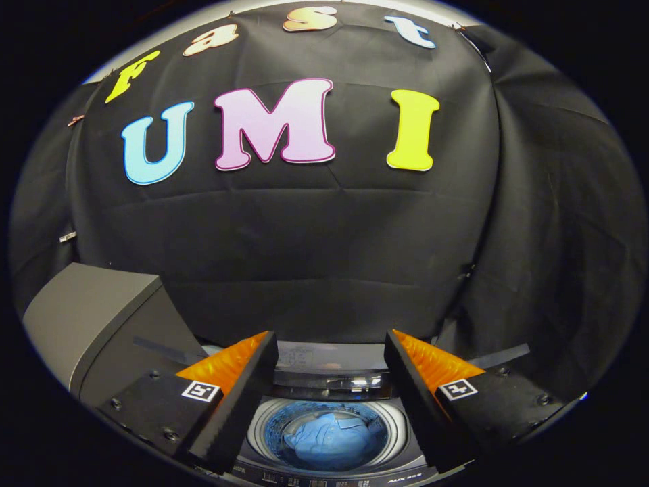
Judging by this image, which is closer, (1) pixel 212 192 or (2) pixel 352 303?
(1) pixel 212 192

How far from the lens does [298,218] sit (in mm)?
690

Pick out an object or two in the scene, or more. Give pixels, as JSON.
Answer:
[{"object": "blue garment", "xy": [332, 440]}, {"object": "top-loading washing machine", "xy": [327, 382]}]

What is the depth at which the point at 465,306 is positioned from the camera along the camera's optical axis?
855 millimetres

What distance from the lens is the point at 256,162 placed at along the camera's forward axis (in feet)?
2.01

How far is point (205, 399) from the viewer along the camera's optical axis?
55 millimetres

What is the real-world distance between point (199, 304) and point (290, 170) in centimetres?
71.2

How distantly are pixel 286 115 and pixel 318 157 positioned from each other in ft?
0.61

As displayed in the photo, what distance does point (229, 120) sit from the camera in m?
0.55

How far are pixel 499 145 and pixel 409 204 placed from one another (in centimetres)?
55.1

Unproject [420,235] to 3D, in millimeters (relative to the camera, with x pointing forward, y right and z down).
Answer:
(744, 342, -35)

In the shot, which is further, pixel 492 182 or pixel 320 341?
pixel 320 341

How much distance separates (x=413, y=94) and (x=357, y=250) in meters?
0.67

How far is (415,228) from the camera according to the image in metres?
0.73

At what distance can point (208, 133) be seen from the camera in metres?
0.56

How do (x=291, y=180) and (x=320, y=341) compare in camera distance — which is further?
(x=320, y=341)

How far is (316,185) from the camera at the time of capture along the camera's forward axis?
65.0cm

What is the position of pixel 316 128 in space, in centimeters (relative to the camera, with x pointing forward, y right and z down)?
(57.7, -2.8, -39.4)
